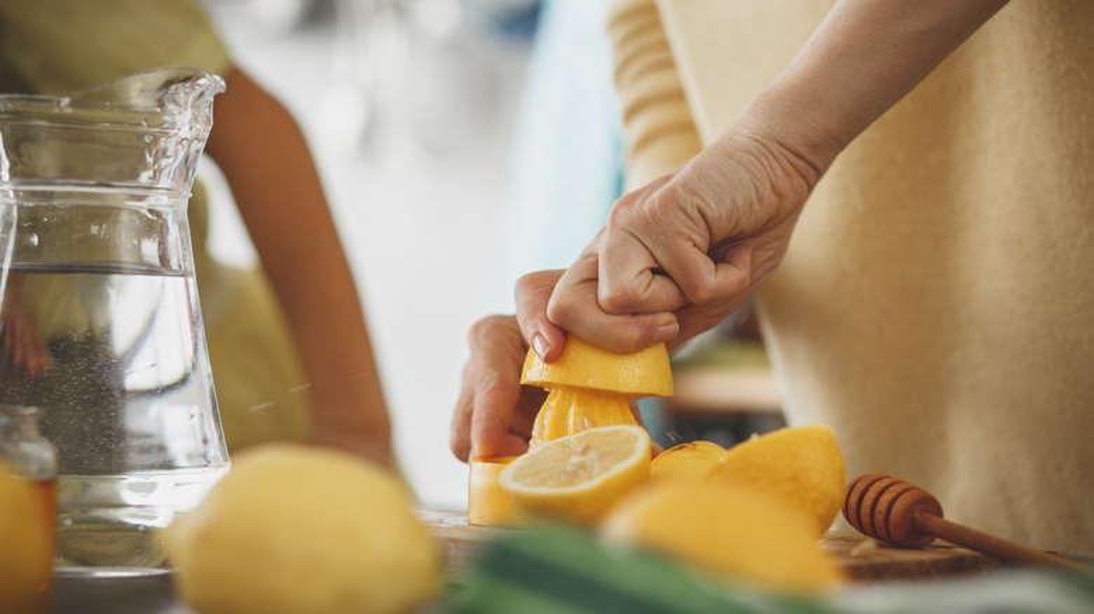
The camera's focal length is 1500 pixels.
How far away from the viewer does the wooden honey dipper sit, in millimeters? 609 millimeters
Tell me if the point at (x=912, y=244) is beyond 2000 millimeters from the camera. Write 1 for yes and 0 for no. 0
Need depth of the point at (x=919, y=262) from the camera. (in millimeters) 874 millimeters
